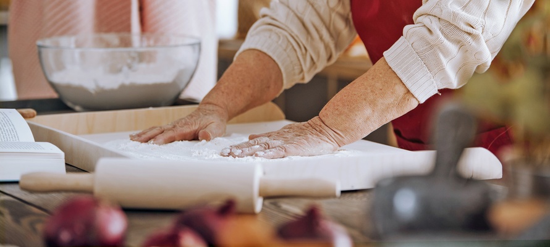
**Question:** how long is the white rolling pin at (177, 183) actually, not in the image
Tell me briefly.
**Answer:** Best guess, 37cm.

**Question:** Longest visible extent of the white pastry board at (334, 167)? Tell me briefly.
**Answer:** I make the white pastry board at (334, 167) about 62cm.

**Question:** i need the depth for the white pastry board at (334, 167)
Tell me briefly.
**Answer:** Its depth is about 134cm.

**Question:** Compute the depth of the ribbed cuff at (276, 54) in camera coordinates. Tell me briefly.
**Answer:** 190cm or so.

